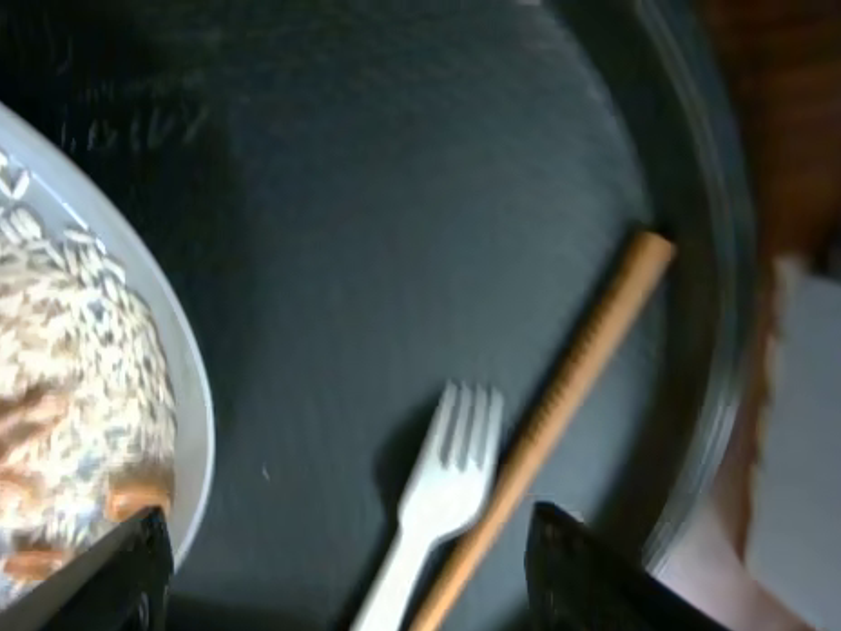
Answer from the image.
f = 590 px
What forward advance puts the fingertips level with the fork (cm)? approx. 7.1 cm
Should the end effector go left or right so it's aligned with the fork? right
How far apart are the jaw tips and the round tray @ (381, 165) (cm)? approx. 8.8 cm
